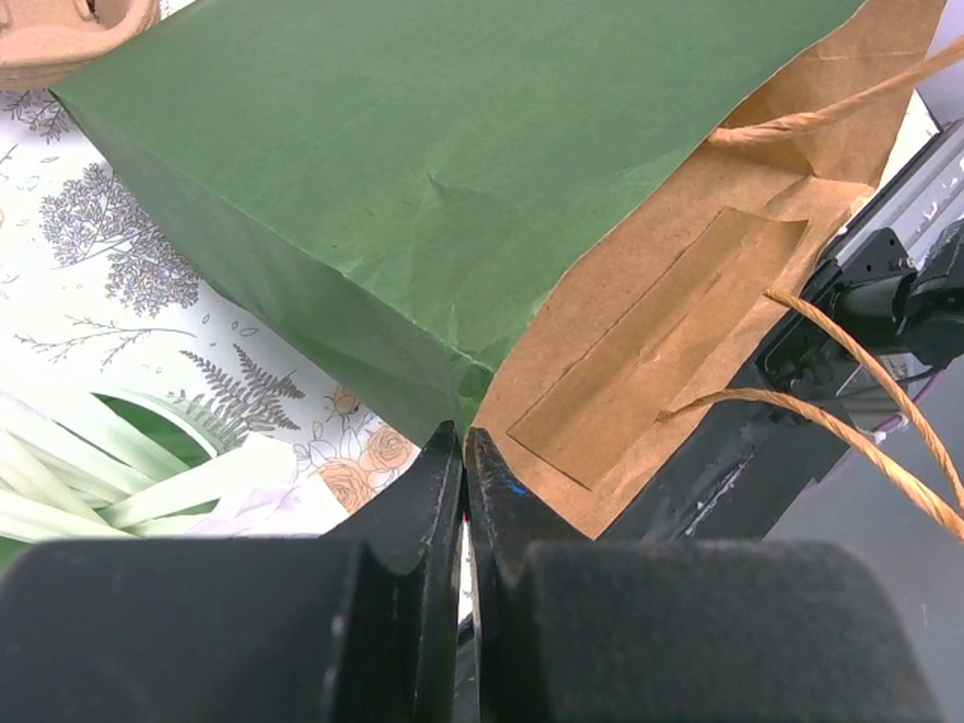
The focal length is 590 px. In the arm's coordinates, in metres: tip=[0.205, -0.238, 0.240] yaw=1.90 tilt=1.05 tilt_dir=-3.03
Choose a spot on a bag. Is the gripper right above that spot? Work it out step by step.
Bag: pixel (389, 184)
Going straight down, the gripper lands at: (336, 440)
Gap right in the picture ≈ -0.023 m (as if seen from straight overhead; perspective puts the point's pixel right of the landing spot)
Gap up in the picture ≈ 0.061 m
Picture right, in the arm's axes = (cos(yaw), sin(yaw)) = (cos(1.90), sin(1.90)) = (-0.323, 0.946)
Picture up, in the arm's axes = (-sin(yaw), cos(yaw)) = (-0.946, -0.323)
Move = gap right × picture right + gap up × picture up = -0.023 × (-0.323, 0.946) + 0.061 × (-0.946, -0.323) = (-0.050, -0.041) m
Goal = tip + move = (0.205, -0.238) + (-0.050, -0.041) = (0.155, -0.279) m
Distance to move = √((-0.050)² + (-0.041)²) = 0.065 m
Lined up (within 0.02 m)? 0.065 ≥ 0.02, so no
